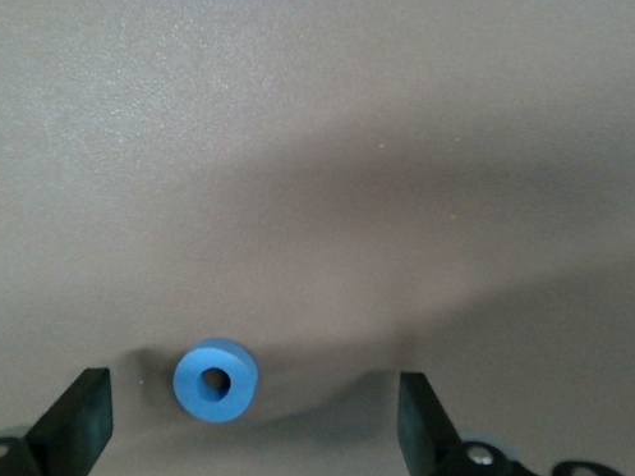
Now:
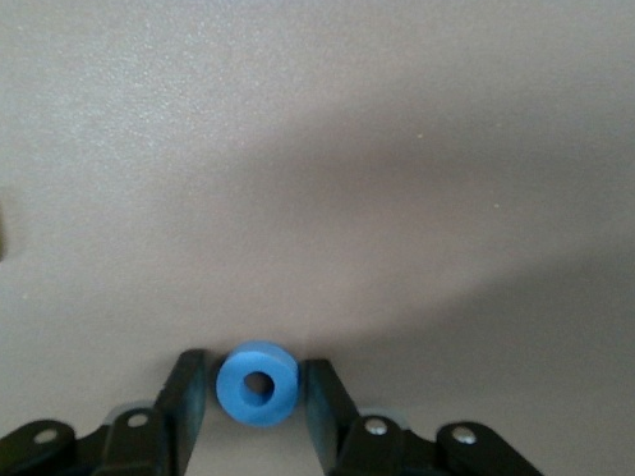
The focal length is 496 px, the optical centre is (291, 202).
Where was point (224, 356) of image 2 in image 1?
[183, 351]
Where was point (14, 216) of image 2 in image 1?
out of view
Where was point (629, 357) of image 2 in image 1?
[572, 368]
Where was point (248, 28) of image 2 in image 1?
[220, 33]
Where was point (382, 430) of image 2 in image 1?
on the gripper
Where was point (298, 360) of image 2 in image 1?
[256, 358]
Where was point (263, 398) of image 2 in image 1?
[220, 394]
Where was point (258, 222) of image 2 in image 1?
[222, 221]
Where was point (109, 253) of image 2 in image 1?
[75, 246]
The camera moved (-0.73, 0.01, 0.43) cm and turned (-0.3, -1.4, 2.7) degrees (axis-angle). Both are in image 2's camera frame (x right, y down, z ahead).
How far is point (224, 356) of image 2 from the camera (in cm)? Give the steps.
In image 1: (183, 351)
Lens distortion: small
Without the rotation = (183, 351) rotated by (0.3, 1.4, -2.7) degrees = (203, 352)
Parallax in x = 203 - 224 = -21 px
Pixels from centre = 203 - 291 = -88 px
Depth = (focal length * move right - pixels from centre * move ahead) / parallax = (496 * (-0.73) - (-88) * 0.43) / (-21) = (-362.08 - (-37.84)) / (-21) = -324.24 / (-21) = 15.4 cm
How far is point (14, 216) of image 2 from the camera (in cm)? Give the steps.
In image 1: out of view, so can't triangulate
Estimated depth ≈ 15.5 cm
